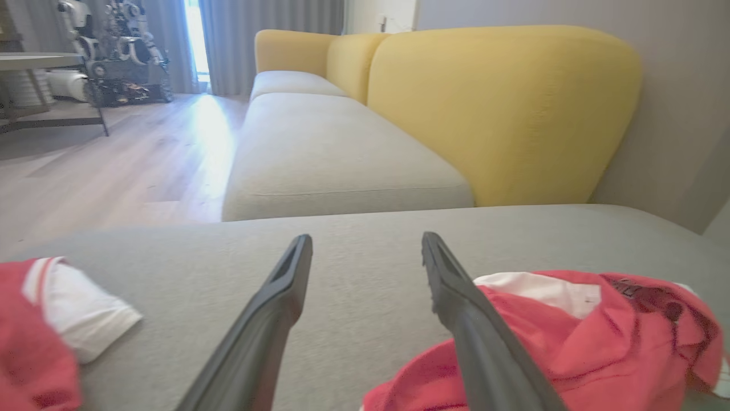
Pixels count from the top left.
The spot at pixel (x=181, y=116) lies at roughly 222.1 centimetres from the camera.
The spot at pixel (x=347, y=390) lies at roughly 18.9 centimetres from the camera.
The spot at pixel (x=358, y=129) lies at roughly 85.6 centimetres from the camera.
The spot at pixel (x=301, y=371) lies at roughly 19.7 centimetres from the camera.
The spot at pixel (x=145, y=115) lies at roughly 213.9 centimetres from the camera.
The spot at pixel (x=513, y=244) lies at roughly 35.8 centimetres from the camera.
